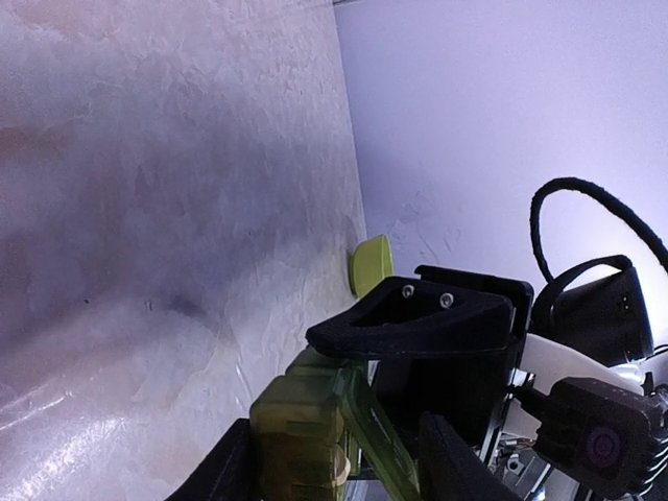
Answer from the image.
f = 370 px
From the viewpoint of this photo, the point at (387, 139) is 0.713 meters away.
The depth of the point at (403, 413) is 0.171 meters.
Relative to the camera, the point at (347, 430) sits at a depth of 0.082 meters.
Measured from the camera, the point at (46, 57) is 0.095 meters away.
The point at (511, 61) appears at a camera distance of 0.613 meters.
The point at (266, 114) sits 0.293 meters from the camera.
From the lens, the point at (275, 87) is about 0.313 meters away.
